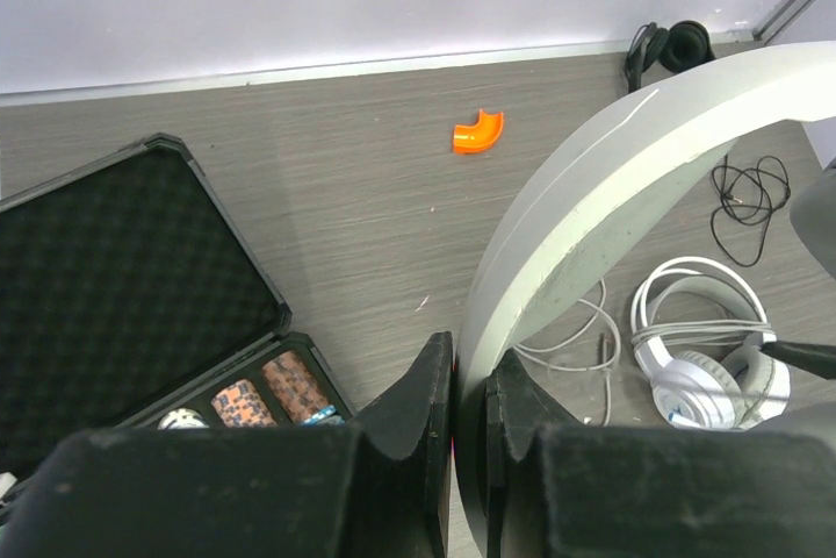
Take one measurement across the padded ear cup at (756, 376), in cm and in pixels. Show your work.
Physical size ≈ 4.3 cm
Endpoints: (738, 384), (775, 369)
Apparent size = √((775 - 738)² + (384 - 369)²) = 40 px
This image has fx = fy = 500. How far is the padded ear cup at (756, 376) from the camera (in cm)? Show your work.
Distance = focal length · physical size / apparent size = 500 · 4.3 / 40 = 53.8 cm
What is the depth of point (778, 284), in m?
0.716
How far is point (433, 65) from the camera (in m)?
0.708
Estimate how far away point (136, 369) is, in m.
0.467
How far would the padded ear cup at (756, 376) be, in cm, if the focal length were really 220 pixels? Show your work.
Distance = focal length · physical size / apparent size = 220 · 4.3 / 40 = 23.6 cm
